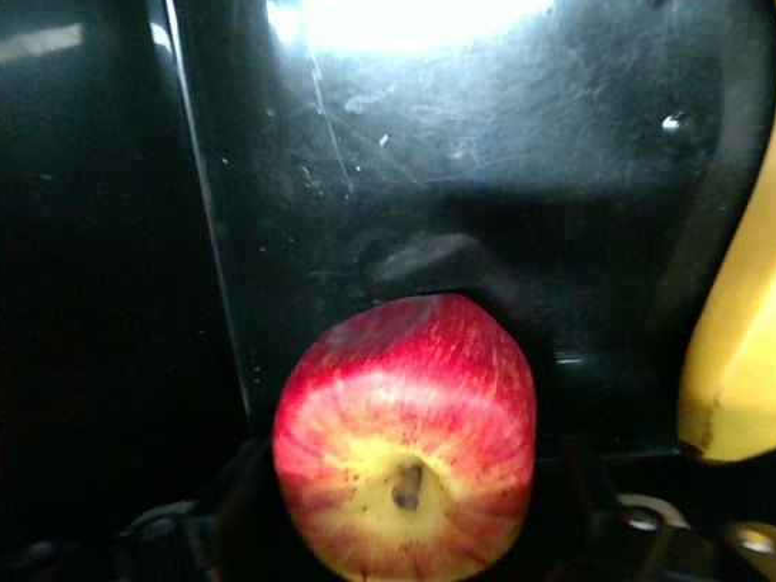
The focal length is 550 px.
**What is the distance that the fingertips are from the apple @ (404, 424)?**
52 mm

